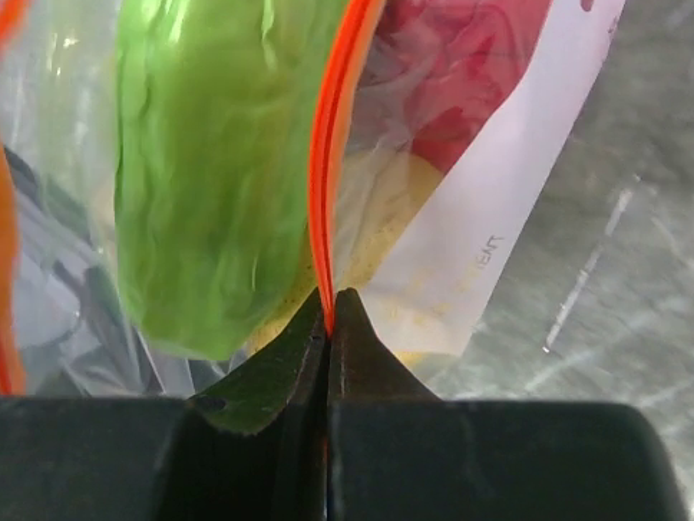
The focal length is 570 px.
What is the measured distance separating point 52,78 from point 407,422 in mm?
479

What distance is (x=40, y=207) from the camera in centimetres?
48.7

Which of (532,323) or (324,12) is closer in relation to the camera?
(324,12)

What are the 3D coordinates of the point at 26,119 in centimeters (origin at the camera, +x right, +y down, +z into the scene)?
(-27.2, -11.9, 47.3)

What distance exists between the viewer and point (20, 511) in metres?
0.031

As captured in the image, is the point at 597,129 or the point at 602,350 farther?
the point at 602,350

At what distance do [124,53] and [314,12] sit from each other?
38mm

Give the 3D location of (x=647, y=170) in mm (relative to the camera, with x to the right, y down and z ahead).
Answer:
(113, -34, 208)

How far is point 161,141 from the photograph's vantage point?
0.110 m

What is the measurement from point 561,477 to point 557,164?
0.706ft

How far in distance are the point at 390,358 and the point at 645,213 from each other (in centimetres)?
16.3

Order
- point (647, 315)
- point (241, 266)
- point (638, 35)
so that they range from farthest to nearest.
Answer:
1. point (647, 315)
2. point (638, 35)
3. point (241, 266)

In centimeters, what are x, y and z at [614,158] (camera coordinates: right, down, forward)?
(10.4, -3.9, 21.4)

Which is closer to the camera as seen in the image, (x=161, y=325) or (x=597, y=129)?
(x=161, y=325)

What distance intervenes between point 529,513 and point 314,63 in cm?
9.8

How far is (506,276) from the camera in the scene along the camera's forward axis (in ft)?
0.849

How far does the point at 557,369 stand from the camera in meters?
0.260

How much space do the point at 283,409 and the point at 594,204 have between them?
0.191 metres

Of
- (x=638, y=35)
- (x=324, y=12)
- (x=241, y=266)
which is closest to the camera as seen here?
(x=324, y=12)

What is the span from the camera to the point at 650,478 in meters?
0.032

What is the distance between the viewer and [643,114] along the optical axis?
20.3cm

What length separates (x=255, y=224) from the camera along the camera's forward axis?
0.126m

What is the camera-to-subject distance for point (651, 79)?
0.197 m
